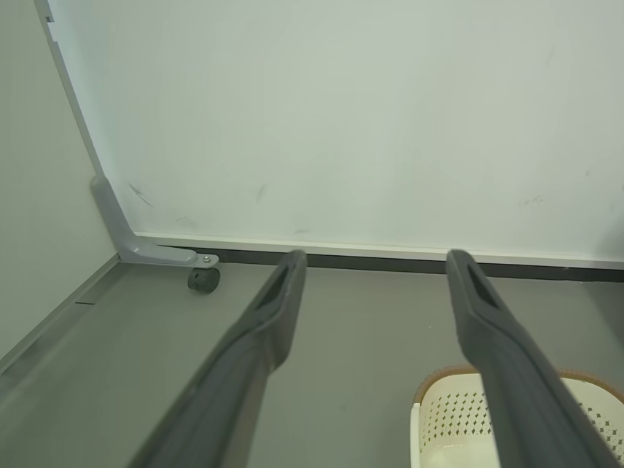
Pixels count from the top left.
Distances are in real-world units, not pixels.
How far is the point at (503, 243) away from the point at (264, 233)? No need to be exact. 0.54 metres
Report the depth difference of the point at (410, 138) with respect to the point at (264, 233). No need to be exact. -0.17 metres
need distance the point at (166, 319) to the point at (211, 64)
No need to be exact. 0.49 metres
